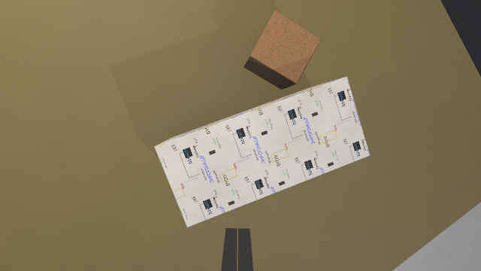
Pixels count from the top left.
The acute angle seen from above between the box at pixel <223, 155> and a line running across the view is 20 degrees.
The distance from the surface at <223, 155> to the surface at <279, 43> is 153 millimeters.
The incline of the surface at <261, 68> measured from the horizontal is 90 degrees.
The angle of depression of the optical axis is 82 degrees.
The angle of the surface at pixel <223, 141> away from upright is 90 degrees.
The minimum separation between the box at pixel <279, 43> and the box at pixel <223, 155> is 12 millimeters.
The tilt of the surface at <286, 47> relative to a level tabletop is 0 degrees.
